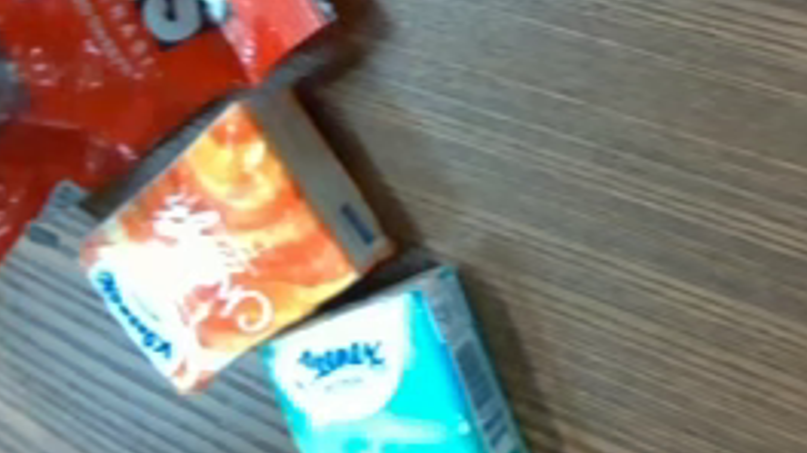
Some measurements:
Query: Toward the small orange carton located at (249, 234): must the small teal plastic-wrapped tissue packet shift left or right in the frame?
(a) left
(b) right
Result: a
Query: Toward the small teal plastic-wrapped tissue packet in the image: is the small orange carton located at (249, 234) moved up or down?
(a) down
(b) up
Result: a
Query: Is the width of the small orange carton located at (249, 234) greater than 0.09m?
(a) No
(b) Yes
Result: a
